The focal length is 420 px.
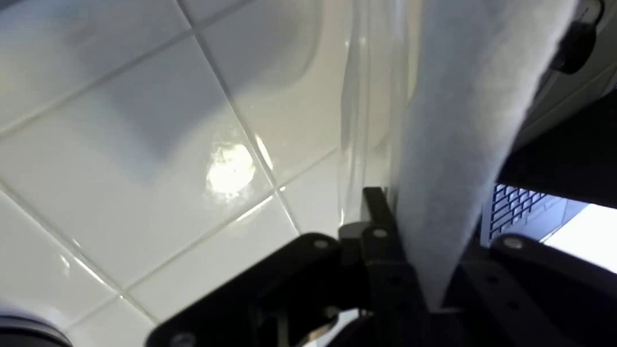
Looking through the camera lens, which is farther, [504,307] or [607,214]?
[607,214]

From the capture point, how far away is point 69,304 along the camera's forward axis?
324 mm

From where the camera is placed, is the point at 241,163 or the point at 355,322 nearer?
the point at 355,322

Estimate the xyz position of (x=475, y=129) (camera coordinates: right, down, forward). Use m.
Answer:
(0.045, -0.012, 0.113)

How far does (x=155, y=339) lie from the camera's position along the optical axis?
8.4cm

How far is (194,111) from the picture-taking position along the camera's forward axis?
0.304m

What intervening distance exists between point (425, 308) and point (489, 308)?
0.013 meters

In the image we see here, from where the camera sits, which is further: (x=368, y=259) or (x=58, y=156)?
(x=58, y=156)

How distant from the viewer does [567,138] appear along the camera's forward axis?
0.525 metres

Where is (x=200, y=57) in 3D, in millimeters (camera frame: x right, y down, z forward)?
(-74, -80, 287)

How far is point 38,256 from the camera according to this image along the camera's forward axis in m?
0.294

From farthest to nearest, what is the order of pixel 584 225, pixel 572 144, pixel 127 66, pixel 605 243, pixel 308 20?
pixel 605 243 → pixel 584 225 → pixel 572 144 → pixel 308 20 → pixel 127 66

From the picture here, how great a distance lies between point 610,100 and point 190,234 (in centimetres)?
59.6

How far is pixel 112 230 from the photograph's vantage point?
0.314m

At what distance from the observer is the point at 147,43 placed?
0.265 meters

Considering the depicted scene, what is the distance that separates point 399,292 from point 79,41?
0.241 meters

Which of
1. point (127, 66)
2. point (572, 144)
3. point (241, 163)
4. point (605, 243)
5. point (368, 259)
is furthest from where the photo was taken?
point (605, 243)

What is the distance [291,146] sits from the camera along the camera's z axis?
0.366 m

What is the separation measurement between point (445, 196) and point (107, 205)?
0.850ft

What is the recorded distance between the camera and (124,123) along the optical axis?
28.2cm

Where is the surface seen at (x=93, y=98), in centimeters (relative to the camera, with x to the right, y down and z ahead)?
(-13.5, -4.8, 26.4)

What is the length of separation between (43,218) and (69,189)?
0.026 m

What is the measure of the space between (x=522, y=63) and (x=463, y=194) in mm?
38
